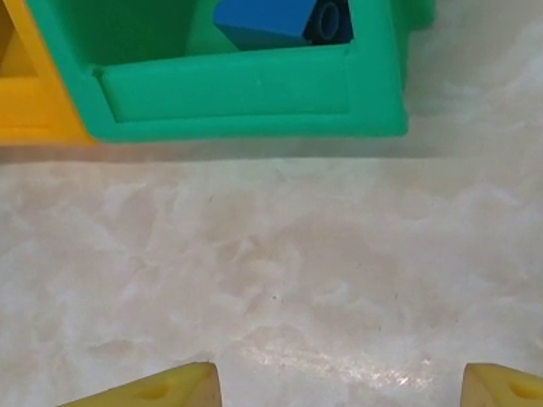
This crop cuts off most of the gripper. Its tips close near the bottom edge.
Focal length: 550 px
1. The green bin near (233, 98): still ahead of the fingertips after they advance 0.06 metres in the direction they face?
Yes
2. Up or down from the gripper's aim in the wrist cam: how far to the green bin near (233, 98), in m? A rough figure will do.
up 0.02
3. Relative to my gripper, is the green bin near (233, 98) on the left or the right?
left
